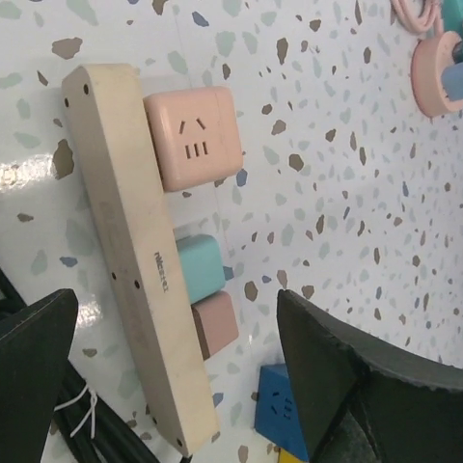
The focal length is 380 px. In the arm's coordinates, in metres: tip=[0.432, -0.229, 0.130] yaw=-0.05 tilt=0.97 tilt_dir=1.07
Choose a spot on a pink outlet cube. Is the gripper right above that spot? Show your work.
Pink outlet cube: pixel (193, 122)
Going straight down, the gripper lands at: (84, 270)
Error right in the picture ≈ 0.045 m
Error up in the picture ≈ 0.089 m
Picture right, in the arm's axes = (cos(yaw), sin(yaw)) = (cos(-0.05), sin(-0.05)) = (0.999, -0.050)
Picture up, in the arm's axes = (-sin(yaw), cos(yaw)) = (0.050, 0.999)
Move = error right × picture right + error up × picture up = 0.045 × (0.999, -0.050) + 0.089 × (0.050, 0.999) = (0.049, 0.087) m
Goal = tip + move = (0.432, -0.229) + (0.049, 0.087) = (0.481, -0.142) m
Distance to move = √(0.049² + 0.087²) = 0.100 m
Lined up (within 0.02 m)? 0.100 ≥ 0.02, so no
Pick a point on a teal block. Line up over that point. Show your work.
Teal block: pixel (200, 250)
Going straight down, the gripper lands at: (84, 270)
Error right in the picture ≈ 0.070 m
Error up in the picture ≈ 0.013 m
Picture right, in the arm's axes = (cos(yaw), sin(yaw)) = (cos(-0.05), sin(-0.05)) = (0.999, -0.050)
Picture up, in the arm's axes = (-sin(yaw), cos(yaw)) = (0.050, 0.999)
Move = error right × picture right + error up × picture up = 0.070 × (0.999, -0.050) + 0.013 × (0.050, 0.999) = (0.071, 0.009) m
Goal = tip + move = (0.432, -0.229) + (0.071, 0.009) = (0.503, -0.220) m
Distance to move = √(0.071² + 0.009²) = 0.072 m
Lined up before the move (within 0.02 m)? 0.072 ≥ 0.02, so no
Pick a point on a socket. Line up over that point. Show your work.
Socket: pixel (103, 98)
Going straight down, the gripper lands at: (84, 270)
Error right in the picture ≈ -0.008 m (measured parallel to the ground, though from here the point appears right of the landing spot)
Error up in the picture ≈ 0.095 m
Picture right, in the arm's axes = (cos(yaw), sin(yaw)) = (cos(-0.05), sin(-0.05)) = (0.999, -0.050)
Picture up, in the arm's axes = (-sin(yaw), cos(yaw)) = (0.050, 0.999)
Move = error right × picture right + error up × picture up = -0.008 × (0.999, -0.050) + 0.095 × (0.050, 0.999) = (-0.003, 0.095) m
Goal = tip + move = (0.432, -0.229) + (-0.003, 0.095) = (0.429, -0.134) m
Distance to move = √((-0.003)² + 0.095²) = 0.095 m
Lined up before the move (within 0.02 m)? 0.095 ≥ 0.02, so no
